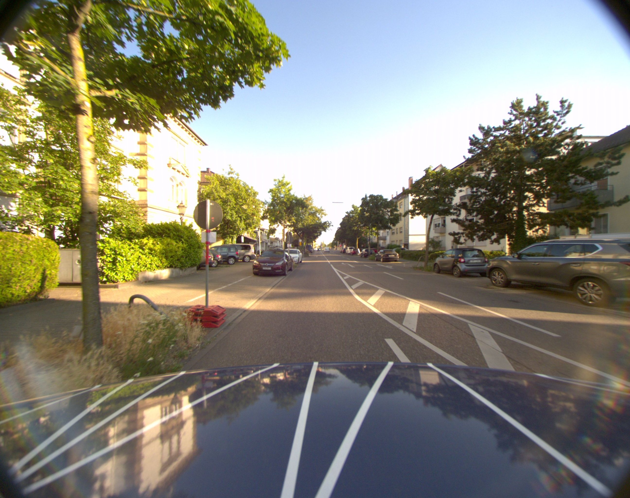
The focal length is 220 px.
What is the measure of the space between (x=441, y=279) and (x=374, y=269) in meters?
4.95

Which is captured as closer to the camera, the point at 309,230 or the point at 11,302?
the point at 11,302

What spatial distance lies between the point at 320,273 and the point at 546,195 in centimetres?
1390

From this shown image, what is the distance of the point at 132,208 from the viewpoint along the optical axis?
28.4 feet

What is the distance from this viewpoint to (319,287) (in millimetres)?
9137

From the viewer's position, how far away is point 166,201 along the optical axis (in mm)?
18679

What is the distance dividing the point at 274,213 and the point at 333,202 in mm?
15209

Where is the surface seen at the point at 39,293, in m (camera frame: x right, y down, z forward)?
(-6.67, 1.01, 5.33)

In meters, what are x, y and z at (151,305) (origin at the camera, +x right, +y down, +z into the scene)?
(-4.66, 1.53, 6.25)

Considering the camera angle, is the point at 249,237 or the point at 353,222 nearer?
the point at 249,237

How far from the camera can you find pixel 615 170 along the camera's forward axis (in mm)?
13869

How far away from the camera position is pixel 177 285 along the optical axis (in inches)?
367

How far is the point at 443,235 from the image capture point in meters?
33.3

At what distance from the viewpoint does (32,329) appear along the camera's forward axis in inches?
172

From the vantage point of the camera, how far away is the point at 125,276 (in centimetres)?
794

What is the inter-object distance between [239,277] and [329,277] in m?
4.87

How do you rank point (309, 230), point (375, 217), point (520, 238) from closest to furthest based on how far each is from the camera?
point (520, 238) < point (375, 217) < point (309, 230)

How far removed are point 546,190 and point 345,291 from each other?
45.2 feet

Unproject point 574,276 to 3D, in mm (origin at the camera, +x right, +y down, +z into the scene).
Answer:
(7200, 695, 6169)

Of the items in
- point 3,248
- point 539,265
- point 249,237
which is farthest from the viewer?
point 249,237

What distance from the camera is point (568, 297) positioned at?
7.40 meters

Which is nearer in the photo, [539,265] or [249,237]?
[539,265]

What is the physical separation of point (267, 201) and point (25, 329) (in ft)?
50.1
